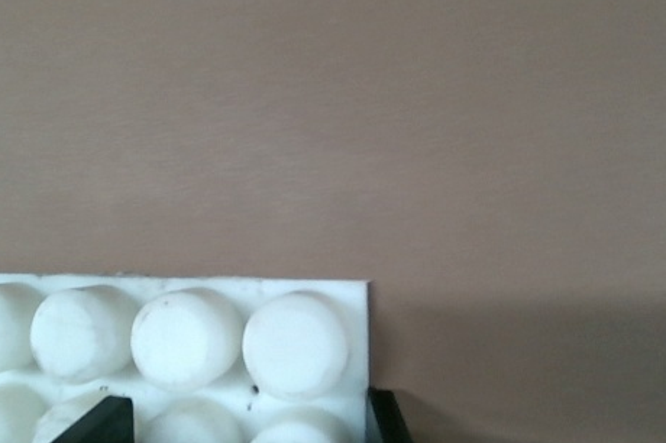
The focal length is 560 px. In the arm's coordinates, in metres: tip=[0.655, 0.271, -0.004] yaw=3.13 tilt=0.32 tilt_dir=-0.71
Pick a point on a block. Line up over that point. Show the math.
Block: at (241, 369)
Spot straight below the gripper: (250, 413)
Gap right in the picture ≈ 0.002 m
Gap up in the picture ≈ 0.015 m
Picture right, in the arm's axes = (cos(yaw), sin(yaw)) = (cos(3.13), sin(3.13)) = (-1.000, 0.012)
Picture up, in the arm's axes = (-sin(yaw), cos(yaw)) = (-0.012, -1.000)
Move = gap right × picture right + gap up × picture up = 0.002 × (-1.000, 0.012) + 0.015 × (-0.012, -1.000) = (-0.002, -0.015) m
New position = tip + move = (0.655, 0.271) + (-0.002, -0.015) = (0.653, 0.256) m
Length of the move = √((-0.002)² + (-0.015)²) = 0.015 m
Lined up to begin with (within 0.02 m)? 0.015 < 0.02, so yes
